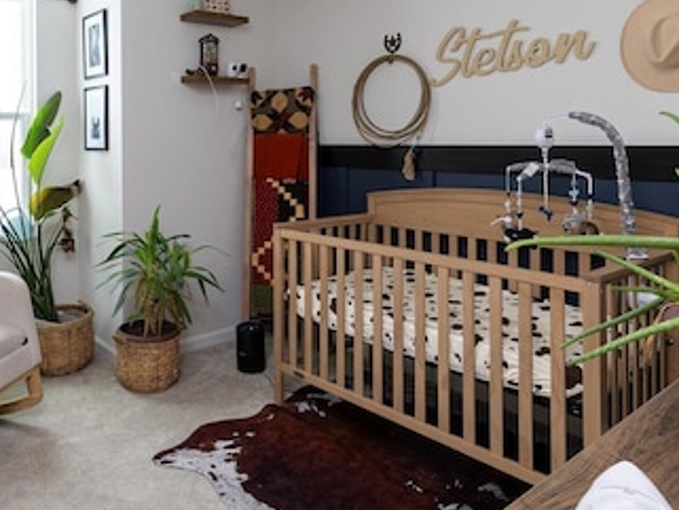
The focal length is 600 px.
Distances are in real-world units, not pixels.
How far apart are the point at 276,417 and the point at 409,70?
1.86 meters

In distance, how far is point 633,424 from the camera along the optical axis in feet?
3.19

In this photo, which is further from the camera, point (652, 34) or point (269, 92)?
point (269, 92)

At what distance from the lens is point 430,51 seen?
3.13 m

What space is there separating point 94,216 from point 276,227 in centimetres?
131

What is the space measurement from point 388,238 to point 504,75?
3.14ft

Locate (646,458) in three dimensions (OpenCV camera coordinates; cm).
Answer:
(37, 25, 88)

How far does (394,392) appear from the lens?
2.38m

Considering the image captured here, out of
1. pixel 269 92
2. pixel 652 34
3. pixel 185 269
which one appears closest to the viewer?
pixel 652 34

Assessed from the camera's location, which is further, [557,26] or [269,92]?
[269,92]

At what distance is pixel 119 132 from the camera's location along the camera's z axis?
3.07m

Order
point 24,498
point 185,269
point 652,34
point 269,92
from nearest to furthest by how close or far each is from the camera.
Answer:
point 24,498
point 652,34
point 185,269
point 269,92

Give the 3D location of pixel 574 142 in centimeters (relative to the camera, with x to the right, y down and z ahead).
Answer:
(94, -48, 275)

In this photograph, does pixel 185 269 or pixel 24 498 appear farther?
pixel 185 269

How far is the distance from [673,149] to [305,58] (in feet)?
6.61

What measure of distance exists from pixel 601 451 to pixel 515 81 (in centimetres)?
227

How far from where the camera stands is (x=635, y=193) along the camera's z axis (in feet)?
8.58

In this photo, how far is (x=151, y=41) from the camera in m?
3.12

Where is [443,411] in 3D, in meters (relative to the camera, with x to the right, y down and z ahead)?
(0.33, 0.53, 2.24)

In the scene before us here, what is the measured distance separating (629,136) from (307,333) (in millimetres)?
1480

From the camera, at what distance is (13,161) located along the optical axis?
3.19m

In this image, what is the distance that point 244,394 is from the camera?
2945 mm

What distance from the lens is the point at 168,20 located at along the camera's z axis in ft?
10.4
